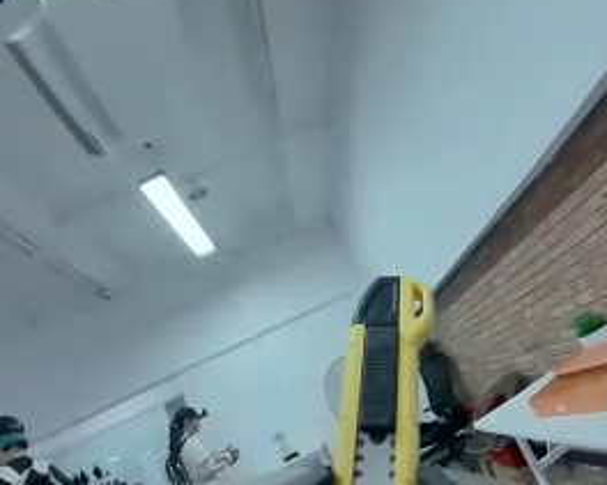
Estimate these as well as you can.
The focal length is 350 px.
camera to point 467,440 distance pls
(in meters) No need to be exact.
~2.39 m.
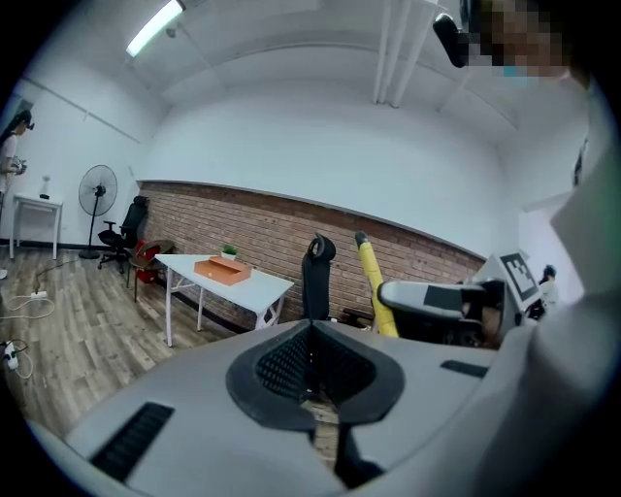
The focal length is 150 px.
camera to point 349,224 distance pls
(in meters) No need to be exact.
~1.28 m.
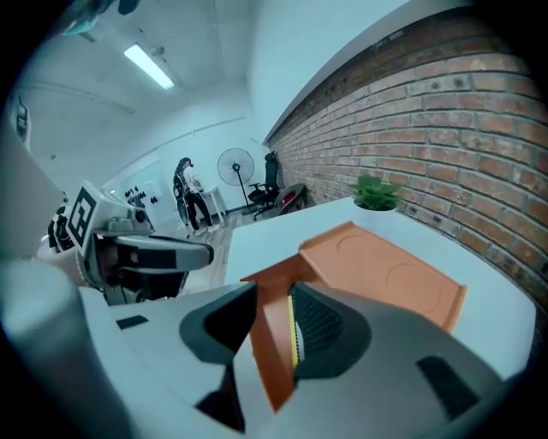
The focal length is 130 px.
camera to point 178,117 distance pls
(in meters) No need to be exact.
~2.09 m.
